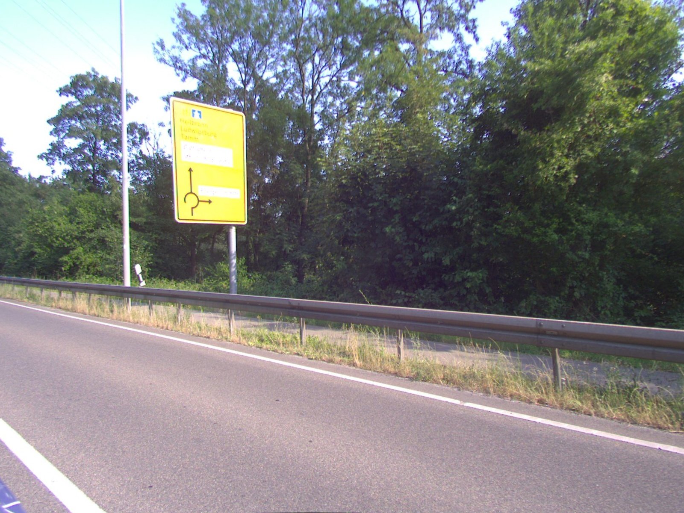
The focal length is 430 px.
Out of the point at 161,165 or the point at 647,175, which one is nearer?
the point at 647,175

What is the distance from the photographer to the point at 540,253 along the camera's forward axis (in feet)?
28.8

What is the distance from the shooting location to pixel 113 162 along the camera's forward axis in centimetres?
3131

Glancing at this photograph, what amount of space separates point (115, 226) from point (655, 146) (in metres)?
26.1

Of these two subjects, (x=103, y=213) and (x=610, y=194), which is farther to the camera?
(x=103, y=213)

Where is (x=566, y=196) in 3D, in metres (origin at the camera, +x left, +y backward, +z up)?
(-4.21, -8.33, 1.10)

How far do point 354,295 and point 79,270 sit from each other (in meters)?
21.1

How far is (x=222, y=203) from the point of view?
1239 centimetres

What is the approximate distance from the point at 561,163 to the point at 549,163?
353mm

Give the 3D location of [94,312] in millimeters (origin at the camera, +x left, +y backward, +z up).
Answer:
(6868, -11402, -1517)

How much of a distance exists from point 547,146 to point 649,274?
156 inches

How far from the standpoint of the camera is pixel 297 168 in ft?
70.9

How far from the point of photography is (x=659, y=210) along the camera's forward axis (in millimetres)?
7834

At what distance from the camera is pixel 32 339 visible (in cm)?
783

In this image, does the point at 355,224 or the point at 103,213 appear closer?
the point at 355,224

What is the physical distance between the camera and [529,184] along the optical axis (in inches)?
324

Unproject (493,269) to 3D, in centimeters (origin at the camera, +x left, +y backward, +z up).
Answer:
(-319, -930, -27)

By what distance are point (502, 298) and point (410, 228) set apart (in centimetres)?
259

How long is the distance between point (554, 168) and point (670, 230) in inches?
81.1

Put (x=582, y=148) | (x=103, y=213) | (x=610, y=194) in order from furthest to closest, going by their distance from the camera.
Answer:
(x=103, y=213) → (x=610, y=194) → (x=582, y=148)

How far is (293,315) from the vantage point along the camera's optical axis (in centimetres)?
731

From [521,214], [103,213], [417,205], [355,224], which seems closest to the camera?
[521,214]

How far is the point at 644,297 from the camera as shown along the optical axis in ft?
26.8
